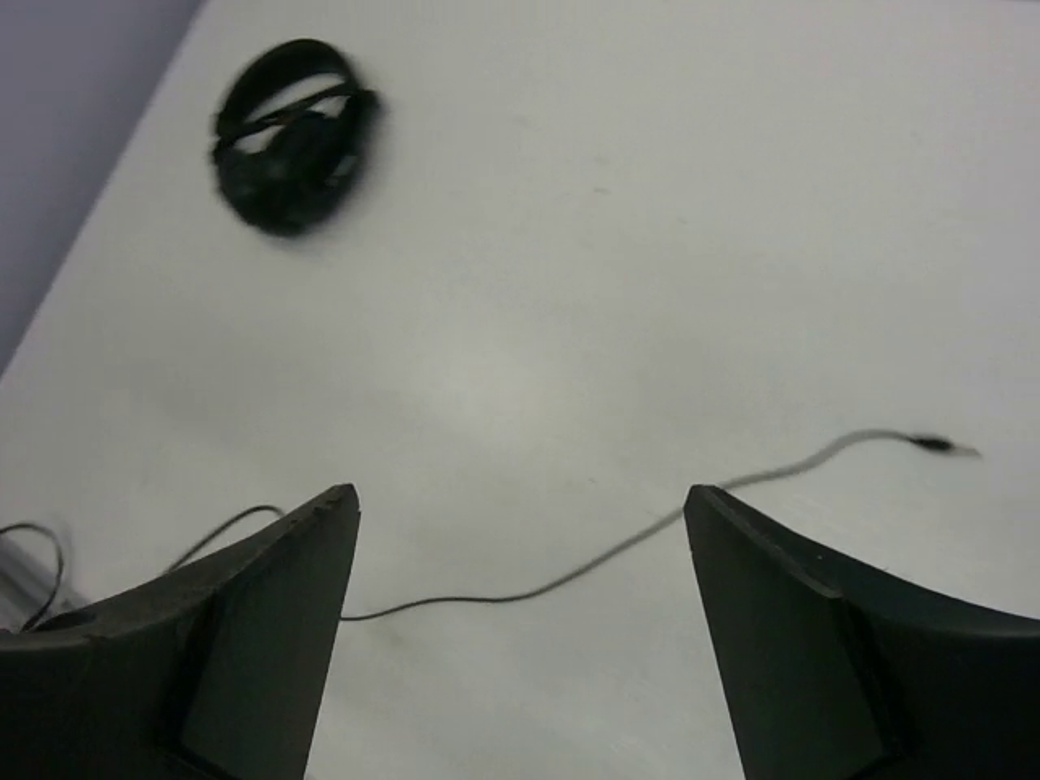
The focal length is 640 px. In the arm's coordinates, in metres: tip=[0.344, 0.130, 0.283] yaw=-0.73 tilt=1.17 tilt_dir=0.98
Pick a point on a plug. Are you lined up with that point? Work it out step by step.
Plug: at (943, 442)
Going straight down, the gripper lands at: (672, 557)
Error right in the image ≈ 0.168 m
Error up in the image ≈ 0.062 m
Image right, in the arm's axes = (cos(yaw), sin(yaw)) = (cos(-0.73), sin(-0.73)) = (0.745, -0.667)
Image up, in the arm's axes = (-sin(yaw), cos(yaw)) = (0.667, 0.745)
Move = error right · image right + error up · image up = 0.168 · (0.745, -0.667) + 0.062 · (0.667, 0.745) = (0.167, -0.066) m
Goal = tip + move = (0.344, 0.130) + (0.167, -0.066) = (0.511, 0.064) m
Distance to move = √(0.167² + (-0.066)²) = 0.180 m
Lined up (within 0.02 m)? 0.180 ≥ 0.02, so no
